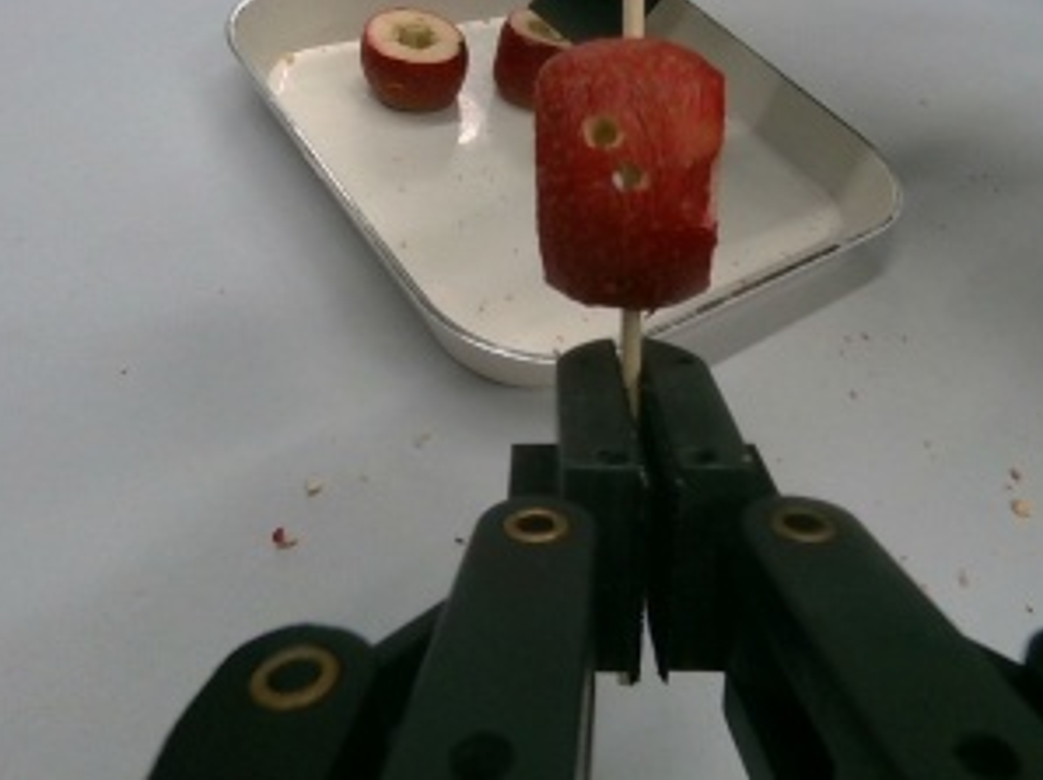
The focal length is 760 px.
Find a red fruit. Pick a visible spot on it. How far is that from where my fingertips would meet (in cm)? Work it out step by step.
Where the fingertips would meet: at (611, 410), depth ≈ 11.4 cm
Red fruit: at (631, 92), depth ≈ 7.2 cm
Forward = object depth − fingertip depth = 7.2 − 11.4 = -4.2 cm
Right of the fingertips ≈ -0.2 cm
Down from the fingertips ≈ -3.3 cm
Total distance = √(forward² + right² + down²) = √((-4.2)² + (-0.2)² + (-3.3)²) = 5.3 cm
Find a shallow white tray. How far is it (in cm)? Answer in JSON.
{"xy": [428, 176], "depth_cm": 19.9}
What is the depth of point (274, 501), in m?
0.139
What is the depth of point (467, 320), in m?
0.172
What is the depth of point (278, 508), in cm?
13.8
